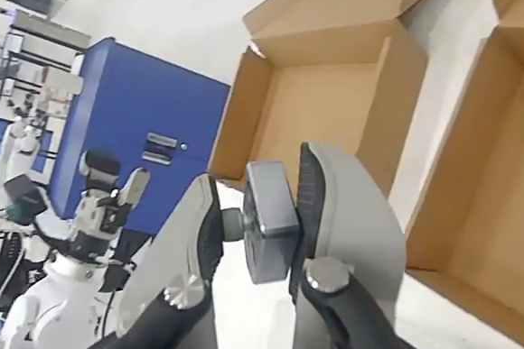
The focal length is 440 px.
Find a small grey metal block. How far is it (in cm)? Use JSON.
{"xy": [271, 224], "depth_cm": 11.7}
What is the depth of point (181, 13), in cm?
326.0
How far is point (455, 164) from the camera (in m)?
0.373
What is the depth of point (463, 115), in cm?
36.2
